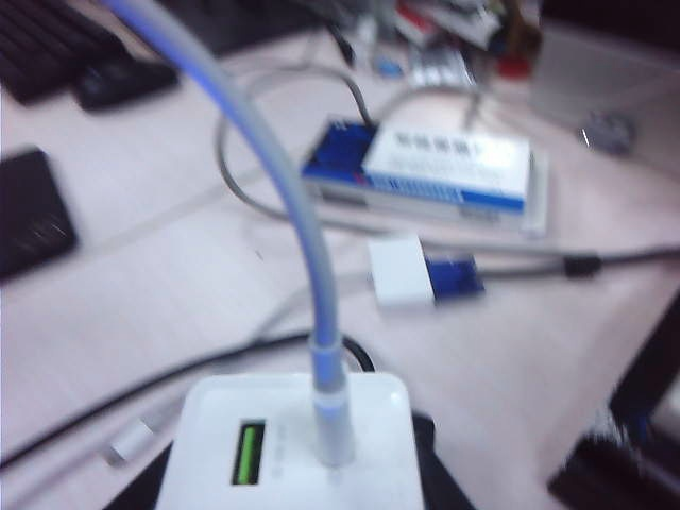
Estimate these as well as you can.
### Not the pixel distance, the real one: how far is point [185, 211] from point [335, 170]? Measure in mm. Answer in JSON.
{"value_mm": 135}

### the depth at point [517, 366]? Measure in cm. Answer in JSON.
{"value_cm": 30.8}

